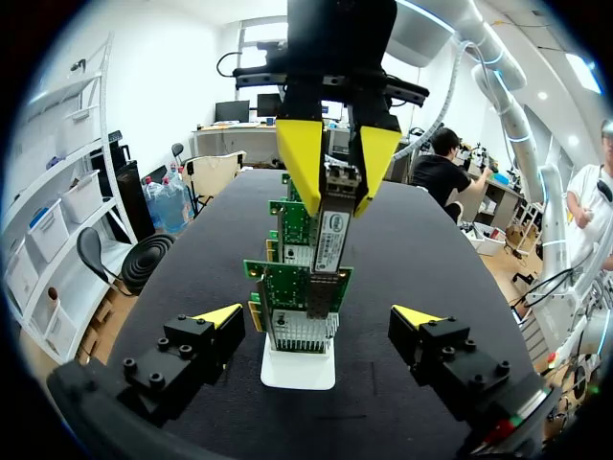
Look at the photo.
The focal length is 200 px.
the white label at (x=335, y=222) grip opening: 1.2 cm.
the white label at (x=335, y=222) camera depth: 9.2 cm.
